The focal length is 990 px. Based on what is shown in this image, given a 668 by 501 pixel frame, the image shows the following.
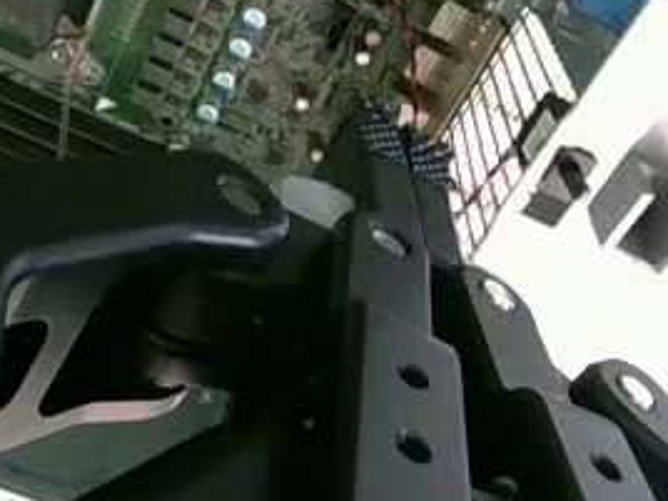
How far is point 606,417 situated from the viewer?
111 mm

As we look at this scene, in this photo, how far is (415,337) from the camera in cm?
10.1

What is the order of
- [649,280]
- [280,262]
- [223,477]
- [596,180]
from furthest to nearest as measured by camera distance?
1. [649,280]
2. [596,180]
3. [280,262]
4. [223,477]

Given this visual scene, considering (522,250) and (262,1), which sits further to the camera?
(262,1)

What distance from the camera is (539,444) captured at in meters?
0.097

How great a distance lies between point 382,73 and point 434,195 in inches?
8.63

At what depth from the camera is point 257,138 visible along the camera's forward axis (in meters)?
0.376

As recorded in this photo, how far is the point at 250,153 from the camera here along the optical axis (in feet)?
1.247

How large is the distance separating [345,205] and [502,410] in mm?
41

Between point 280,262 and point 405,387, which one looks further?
point 280,262

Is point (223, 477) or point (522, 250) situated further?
point (522, 250)

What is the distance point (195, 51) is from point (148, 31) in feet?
0.060

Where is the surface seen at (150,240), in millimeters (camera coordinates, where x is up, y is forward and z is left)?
(1, 99, 18)

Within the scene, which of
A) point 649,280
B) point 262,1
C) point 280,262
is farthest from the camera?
point 649,280

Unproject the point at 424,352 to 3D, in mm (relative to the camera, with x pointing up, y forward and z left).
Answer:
(-10, 99, -9)

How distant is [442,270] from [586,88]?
0.092m

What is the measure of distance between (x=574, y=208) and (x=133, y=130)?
0.205 meters

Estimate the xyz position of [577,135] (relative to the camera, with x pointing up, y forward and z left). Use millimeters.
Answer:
(24, 210, -51)

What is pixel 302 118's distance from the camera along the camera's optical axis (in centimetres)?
37.1

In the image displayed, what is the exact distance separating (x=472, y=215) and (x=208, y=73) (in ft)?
0.495

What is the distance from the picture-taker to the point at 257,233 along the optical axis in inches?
4.24

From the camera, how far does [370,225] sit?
0.124 metres

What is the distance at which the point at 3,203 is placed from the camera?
0.092 m
